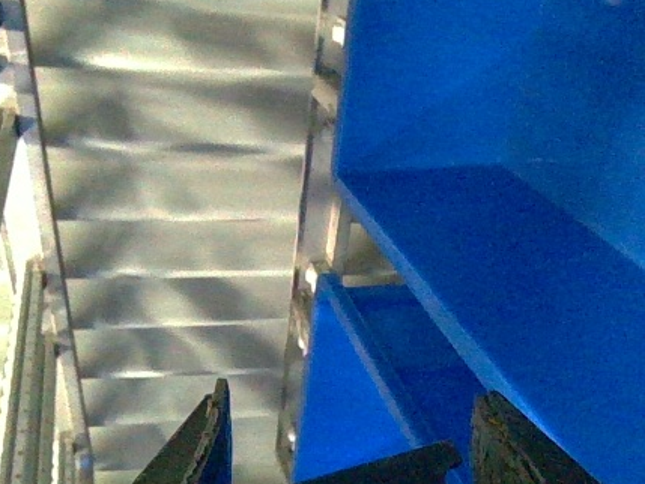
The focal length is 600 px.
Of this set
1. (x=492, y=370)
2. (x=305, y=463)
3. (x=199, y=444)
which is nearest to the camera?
(x=199, y=444)

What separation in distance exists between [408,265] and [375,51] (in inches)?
6.89

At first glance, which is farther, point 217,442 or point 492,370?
point 492,370

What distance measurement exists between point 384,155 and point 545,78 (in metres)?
0.146

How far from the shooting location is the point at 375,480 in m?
0.082

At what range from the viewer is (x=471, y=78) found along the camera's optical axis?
49.9cm

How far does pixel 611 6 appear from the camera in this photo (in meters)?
0.449

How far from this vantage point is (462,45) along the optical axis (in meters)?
0.481

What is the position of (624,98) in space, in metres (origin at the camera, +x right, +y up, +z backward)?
(0.217, 0.103, -0.440)

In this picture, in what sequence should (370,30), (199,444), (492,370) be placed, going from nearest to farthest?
(199,444), (492,370), (370,30)

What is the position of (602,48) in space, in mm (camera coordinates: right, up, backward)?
(208, 144, -458)

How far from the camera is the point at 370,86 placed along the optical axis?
0.489 m

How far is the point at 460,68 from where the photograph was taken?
493 mm

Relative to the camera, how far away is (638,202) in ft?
1.408

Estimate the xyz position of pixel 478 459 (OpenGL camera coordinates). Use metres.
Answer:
(0.024, -0.033, -0.090)

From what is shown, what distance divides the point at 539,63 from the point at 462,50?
0.240 ft

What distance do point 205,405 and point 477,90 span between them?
468mm

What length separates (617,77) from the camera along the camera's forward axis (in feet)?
1.461

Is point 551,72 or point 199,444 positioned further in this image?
point 551,72

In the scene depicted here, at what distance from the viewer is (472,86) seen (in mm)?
503

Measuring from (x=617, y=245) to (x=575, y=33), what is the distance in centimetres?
16.8
